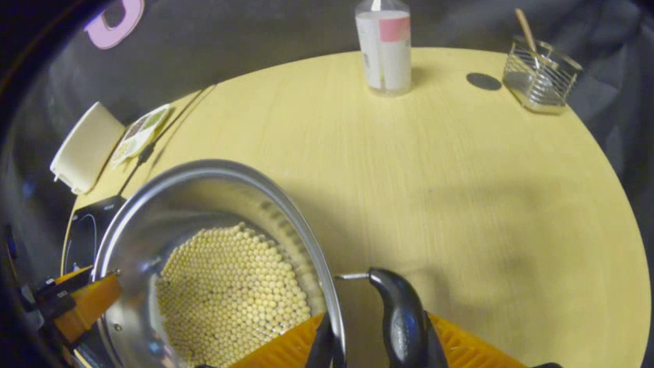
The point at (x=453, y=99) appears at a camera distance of 0.289 metres.
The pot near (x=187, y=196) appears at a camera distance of 0.208 metres.
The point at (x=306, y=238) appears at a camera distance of 0.140 metres.
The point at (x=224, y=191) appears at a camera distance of 0.198 metres.
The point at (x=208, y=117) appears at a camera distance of 0.395 metres.
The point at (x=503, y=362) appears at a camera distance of 0.057 metres.
